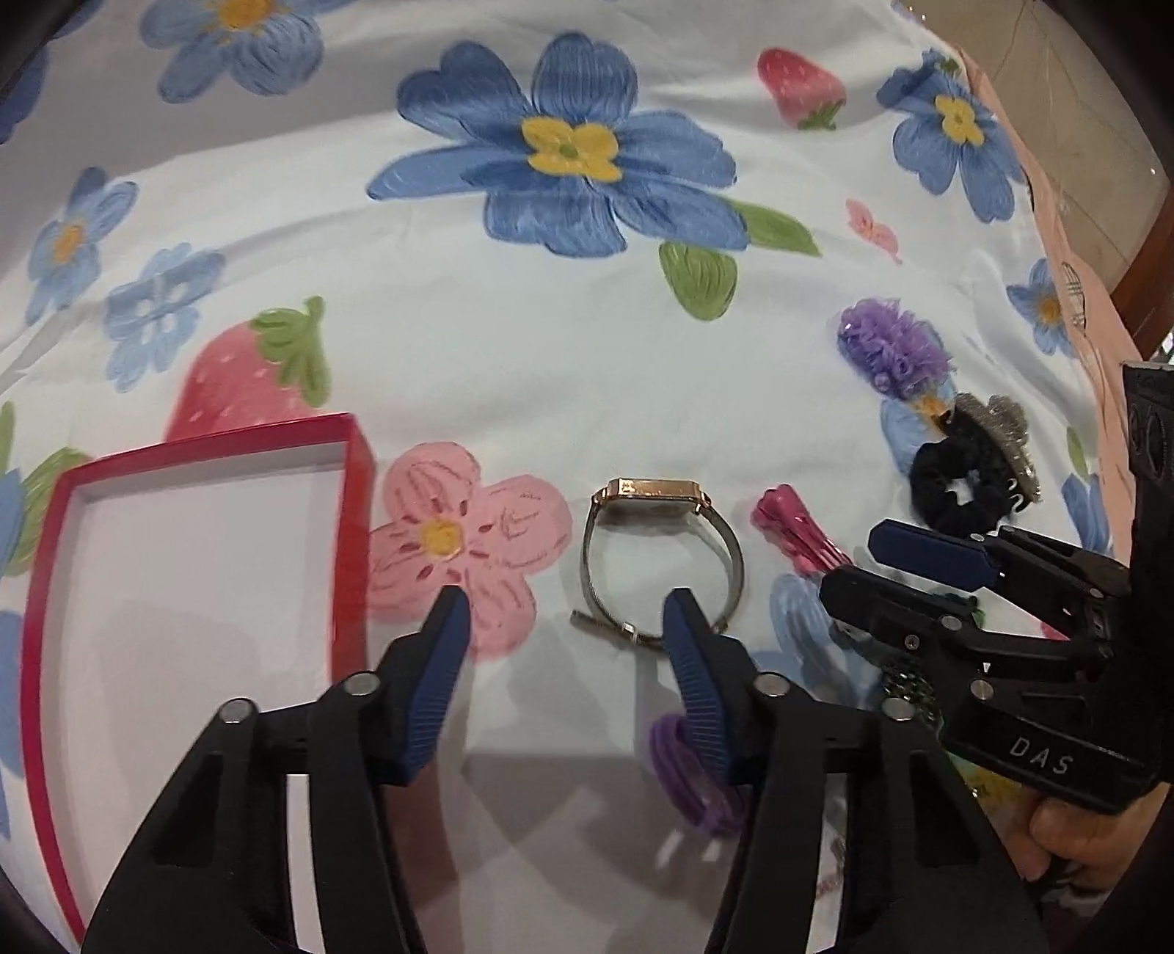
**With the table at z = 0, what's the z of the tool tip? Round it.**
0.02 meters.

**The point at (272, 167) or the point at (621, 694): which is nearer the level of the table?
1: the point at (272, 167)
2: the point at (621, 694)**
2: the point at (621, 694)

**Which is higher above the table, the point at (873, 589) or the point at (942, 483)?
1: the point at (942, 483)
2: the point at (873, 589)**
2: the point at (873, 589)

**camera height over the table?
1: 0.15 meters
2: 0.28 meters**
1: 0.15 meters

